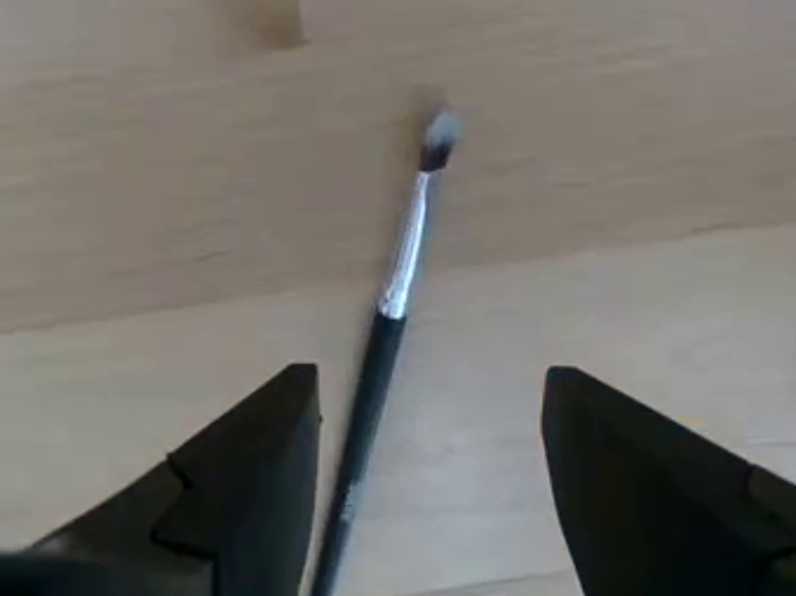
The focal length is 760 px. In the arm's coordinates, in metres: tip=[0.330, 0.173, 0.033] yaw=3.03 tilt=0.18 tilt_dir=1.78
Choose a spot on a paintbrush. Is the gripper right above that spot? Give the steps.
Paintbrush: pixel (388, 322)
Where the gripper would land: (409, 248)
Error right in the image ≈ -0.003 m
Error up in the image ≈ -0.016 m
Image right, in the arm's axes = (cos(yaw), sin(yaw)) = (cos(3.03), sin(3.03)) = (-0.994, 0.111)
Image up, in the arm's axes = (-sin(yaw), cos(yaw)) = (-0.111, -0.994)
Move = error right × image right + error up × image up = -0.003 × (-0.994, 0.111) + (-0.016) × (-0.111, -0.994) = (0.005, 0.016) m
New position = tip + move = (0.330, 0.173) + (0.005, 0.016) = (0.335, 0.189) m
Length of the move = √(0.005² + 0.016²) = 0.017 m
Lined up (within 0.02 m)? 0.017 < 0.02, so yes
